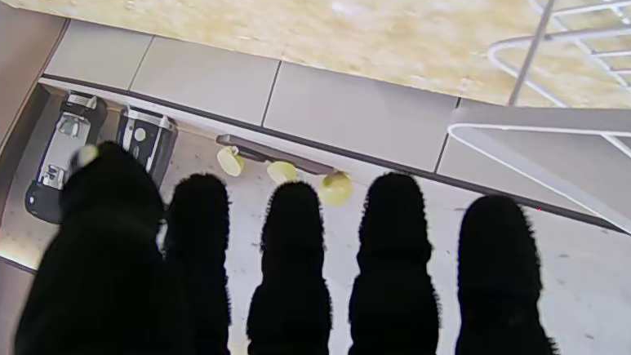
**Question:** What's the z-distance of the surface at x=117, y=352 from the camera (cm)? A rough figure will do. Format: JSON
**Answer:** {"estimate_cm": 6}

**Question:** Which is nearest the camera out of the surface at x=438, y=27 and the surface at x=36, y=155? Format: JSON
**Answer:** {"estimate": "surface at x=438, y=27"}

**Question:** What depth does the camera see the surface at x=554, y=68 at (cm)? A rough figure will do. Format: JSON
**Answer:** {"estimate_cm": 36}

